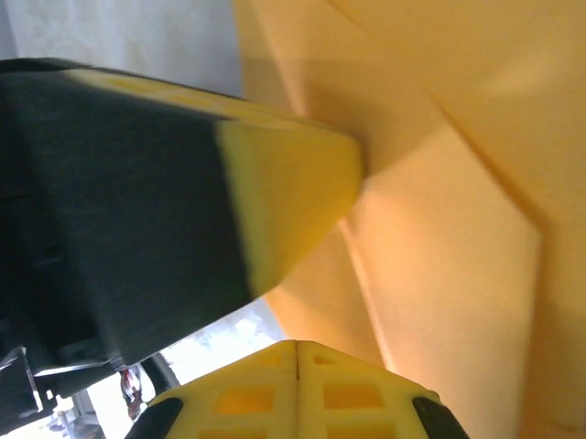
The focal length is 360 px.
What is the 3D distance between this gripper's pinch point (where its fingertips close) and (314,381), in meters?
0.025

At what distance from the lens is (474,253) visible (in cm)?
7.5

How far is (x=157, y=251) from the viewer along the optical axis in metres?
0.064

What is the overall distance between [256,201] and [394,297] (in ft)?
0.164

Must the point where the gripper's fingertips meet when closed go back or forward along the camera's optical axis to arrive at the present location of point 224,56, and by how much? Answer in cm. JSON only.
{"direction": "forward", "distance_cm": 2.8}

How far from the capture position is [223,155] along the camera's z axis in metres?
0.060

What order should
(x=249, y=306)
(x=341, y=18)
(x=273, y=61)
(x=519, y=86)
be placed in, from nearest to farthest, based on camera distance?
(x=519, y=86), (x=341, y=18), (x=273, y=61), (x=249, y=306)

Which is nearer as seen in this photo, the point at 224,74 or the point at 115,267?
the point at 115,267

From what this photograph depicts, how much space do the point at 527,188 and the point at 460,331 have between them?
3.6 centimetres

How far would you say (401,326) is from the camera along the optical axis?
95mm

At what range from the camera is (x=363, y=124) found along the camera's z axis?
0.087 m

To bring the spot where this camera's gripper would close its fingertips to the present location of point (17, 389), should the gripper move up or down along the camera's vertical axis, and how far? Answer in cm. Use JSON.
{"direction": "down", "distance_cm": 9.5}

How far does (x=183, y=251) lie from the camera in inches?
2.55

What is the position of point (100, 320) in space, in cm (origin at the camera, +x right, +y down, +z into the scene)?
(-3.6, 1.8, 6.7)

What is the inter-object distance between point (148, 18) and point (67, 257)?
12.8cm

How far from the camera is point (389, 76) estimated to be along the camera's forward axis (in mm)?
79

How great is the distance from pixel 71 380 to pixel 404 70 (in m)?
0.361

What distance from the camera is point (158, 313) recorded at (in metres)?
0.069

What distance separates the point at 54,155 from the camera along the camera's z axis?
5.5cm

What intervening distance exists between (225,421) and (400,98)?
7.2 centimetres

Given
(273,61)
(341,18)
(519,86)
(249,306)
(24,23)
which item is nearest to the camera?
(519,86)

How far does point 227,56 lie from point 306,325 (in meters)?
0.096

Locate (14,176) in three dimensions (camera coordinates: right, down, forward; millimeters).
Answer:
(-49, -8, 62)

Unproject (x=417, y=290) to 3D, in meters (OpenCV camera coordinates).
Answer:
(0.030, 0.016, 0.088)

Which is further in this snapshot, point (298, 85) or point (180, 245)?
point (298, 85)

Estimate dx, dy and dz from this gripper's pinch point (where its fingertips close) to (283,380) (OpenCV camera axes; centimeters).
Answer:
(-0.3, -0.5, -2.3)

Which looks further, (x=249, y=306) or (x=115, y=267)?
(x=249, y=306)
